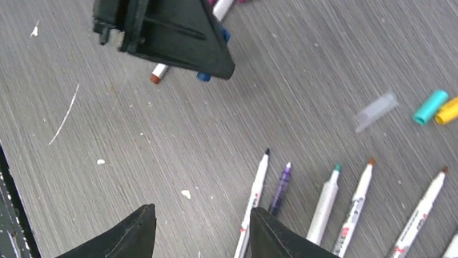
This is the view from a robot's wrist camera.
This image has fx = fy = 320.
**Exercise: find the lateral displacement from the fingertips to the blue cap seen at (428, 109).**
Right: 19.8cm

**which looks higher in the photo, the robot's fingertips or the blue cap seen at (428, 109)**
The blue cap seen at (428, 109)

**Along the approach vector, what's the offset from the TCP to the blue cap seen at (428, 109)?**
13.8cm

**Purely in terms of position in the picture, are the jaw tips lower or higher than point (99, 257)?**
Higher

